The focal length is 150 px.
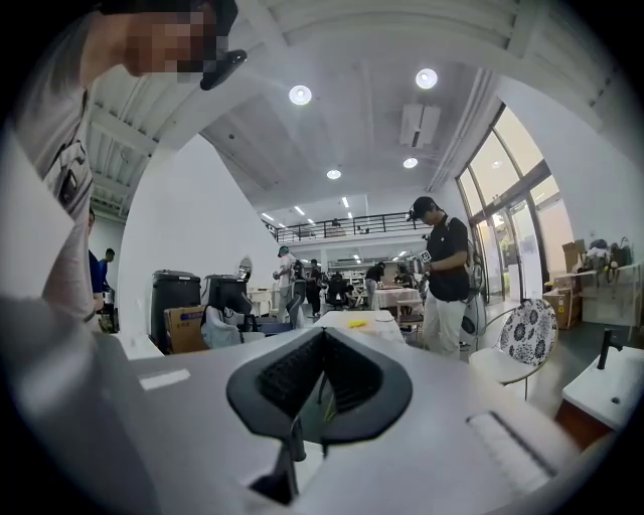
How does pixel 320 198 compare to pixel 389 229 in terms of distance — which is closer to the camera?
pixel 389 229

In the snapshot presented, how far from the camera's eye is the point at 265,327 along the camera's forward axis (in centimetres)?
166.2

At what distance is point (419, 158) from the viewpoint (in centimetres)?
489.6

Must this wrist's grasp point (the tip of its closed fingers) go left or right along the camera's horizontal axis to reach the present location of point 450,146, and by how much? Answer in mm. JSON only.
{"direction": "right", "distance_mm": 3915}

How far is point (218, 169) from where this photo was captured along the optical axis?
257.4 centimetres

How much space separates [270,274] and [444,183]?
7.545 meters

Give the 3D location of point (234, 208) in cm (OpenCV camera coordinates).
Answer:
(-205.4, -105.8, 308.0)

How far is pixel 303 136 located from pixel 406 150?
3.877 metres

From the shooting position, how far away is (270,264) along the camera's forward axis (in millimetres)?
4355

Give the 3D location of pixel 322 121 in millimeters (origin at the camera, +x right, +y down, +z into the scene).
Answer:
(-95, -4415, 4045)

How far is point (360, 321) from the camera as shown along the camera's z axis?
109.7 centimetres

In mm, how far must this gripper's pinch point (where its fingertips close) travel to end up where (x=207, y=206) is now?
3216

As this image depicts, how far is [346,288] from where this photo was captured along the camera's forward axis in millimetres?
4226

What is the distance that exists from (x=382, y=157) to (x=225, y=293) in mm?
6733

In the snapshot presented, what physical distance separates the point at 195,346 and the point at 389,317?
1993mm

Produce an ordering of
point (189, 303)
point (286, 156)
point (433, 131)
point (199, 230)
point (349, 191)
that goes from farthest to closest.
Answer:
point (349, 191), point (286, 156), point (433, 131), point (199, 230), point (189, 303)

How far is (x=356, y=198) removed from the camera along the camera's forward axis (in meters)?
7.688

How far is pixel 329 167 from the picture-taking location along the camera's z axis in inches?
242.30

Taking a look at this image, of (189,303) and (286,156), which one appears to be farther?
(286,156)

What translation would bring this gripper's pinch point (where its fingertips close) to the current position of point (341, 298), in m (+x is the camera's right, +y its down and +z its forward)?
(0.446, 1.113, 3.899)

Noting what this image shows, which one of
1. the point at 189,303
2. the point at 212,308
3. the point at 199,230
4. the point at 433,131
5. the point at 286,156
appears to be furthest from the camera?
the point at 286,156

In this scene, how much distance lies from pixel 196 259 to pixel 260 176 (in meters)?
6.107

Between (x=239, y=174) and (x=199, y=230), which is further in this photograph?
(x=239, y=174)

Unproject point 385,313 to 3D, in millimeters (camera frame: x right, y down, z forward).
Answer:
(573, 551, 1332)

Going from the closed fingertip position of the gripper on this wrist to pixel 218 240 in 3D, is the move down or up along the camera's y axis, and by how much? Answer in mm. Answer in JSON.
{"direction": "up", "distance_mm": 328}

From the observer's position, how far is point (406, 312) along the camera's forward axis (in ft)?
8.029

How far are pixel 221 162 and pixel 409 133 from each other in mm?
5263
